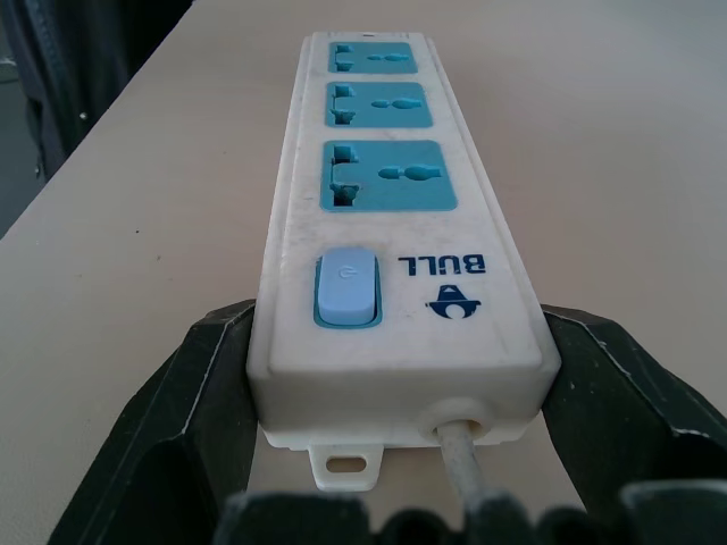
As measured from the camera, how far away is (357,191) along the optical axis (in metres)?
0.109

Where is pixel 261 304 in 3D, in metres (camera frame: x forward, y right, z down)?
(0.085, -0.018, 0.006)

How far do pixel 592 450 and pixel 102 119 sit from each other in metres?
0.216

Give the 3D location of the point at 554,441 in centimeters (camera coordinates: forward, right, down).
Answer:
(8.2, 3.6, 3.1)

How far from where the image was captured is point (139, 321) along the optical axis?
129mm

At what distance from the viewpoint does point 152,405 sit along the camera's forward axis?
0.061 metres

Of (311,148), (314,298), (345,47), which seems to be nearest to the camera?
(314,298)

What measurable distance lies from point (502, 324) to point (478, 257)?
0.68 inches

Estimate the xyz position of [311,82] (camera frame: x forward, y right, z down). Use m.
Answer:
(0.153, -0.016, -0.065)

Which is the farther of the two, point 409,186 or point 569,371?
point 409,186

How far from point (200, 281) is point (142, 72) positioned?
14.8 cm

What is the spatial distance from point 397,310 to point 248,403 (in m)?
0.031

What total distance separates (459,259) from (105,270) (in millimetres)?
112

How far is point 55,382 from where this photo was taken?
0.372 ft

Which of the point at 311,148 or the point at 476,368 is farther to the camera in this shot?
the point at 311,148

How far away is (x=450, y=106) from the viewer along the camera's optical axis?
0.142 metres

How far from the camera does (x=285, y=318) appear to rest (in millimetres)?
82

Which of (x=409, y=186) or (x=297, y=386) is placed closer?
(x=297, y=386)

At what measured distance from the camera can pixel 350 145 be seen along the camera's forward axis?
121 millimetres

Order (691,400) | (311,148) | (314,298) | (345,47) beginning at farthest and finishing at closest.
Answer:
(345,47) > (311,148) > (314,298) > (691,400)

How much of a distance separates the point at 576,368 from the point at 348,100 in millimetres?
105

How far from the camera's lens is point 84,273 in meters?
0.139

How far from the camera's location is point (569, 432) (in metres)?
0.077
